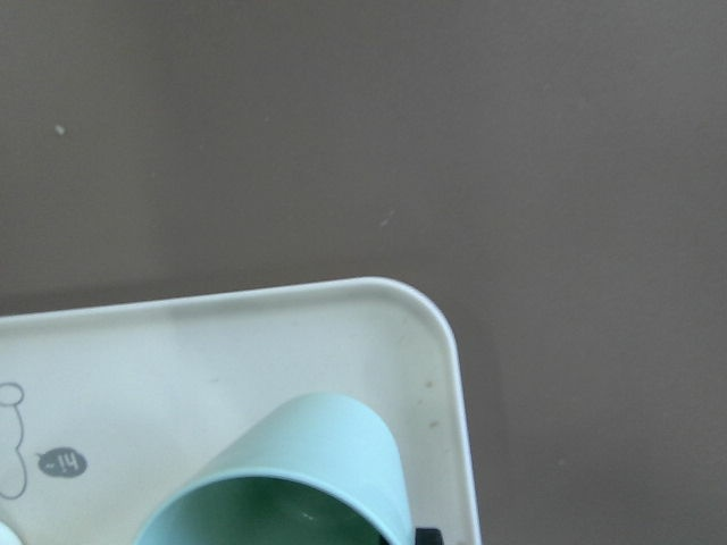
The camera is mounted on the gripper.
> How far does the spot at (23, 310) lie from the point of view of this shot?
approx. 10.3 in
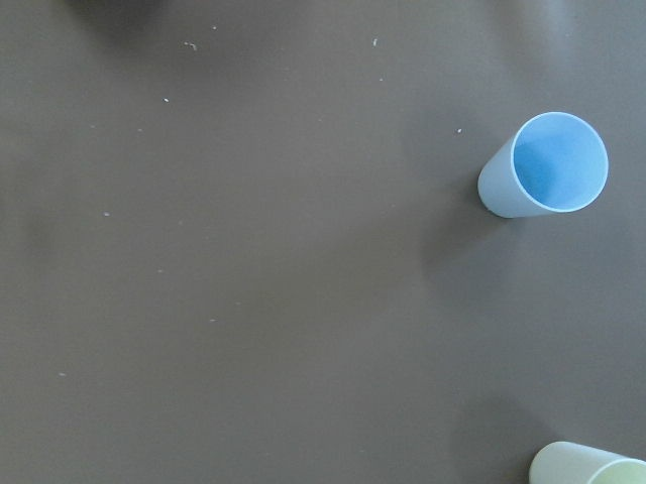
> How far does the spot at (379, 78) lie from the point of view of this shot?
approx. 16.8 in
